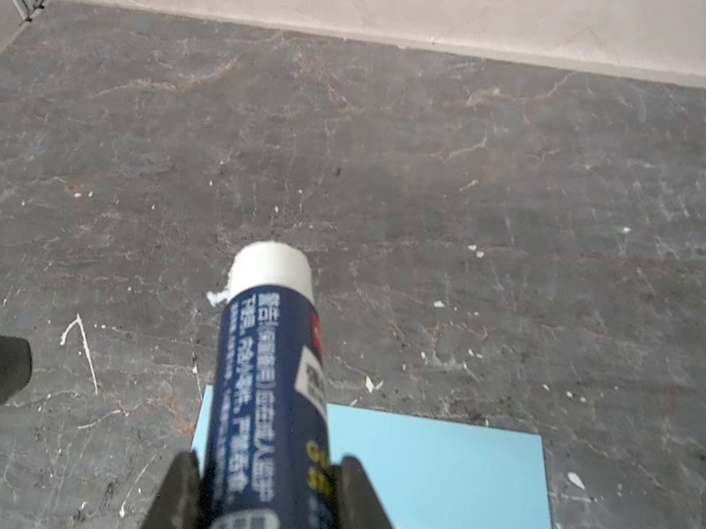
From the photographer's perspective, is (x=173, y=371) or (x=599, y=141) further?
(x=599, y=141)

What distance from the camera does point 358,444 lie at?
34.0cm

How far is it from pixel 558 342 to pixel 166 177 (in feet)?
1.149

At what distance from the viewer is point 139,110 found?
49.8 centimetres

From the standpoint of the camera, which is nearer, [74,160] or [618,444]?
[618,444]

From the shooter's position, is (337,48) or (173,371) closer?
(173,371)

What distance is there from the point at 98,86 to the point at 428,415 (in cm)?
48.1

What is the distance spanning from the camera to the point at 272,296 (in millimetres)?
119

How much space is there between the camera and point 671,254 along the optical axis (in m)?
0.397

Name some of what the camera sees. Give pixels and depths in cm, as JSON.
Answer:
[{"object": "uncapped glue stick", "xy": [269, 358], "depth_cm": 10.5}]

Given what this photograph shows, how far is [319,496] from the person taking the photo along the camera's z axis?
8.8cm

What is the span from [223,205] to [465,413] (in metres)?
0.247

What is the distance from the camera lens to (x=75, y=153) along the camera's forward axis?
474mm

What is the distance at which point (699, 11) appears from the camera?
452mm

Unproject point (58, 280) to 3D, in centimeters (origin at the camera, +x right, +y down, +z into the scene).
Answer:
(-26.0, 1.4, 40.3)

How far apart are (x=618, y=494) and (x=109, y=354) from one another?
0.344 meters

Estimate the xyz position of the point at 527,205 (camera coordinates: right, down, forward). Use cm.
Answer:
(13.4, -4.7, 42.0)

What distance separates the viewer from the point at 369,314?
1.251ft
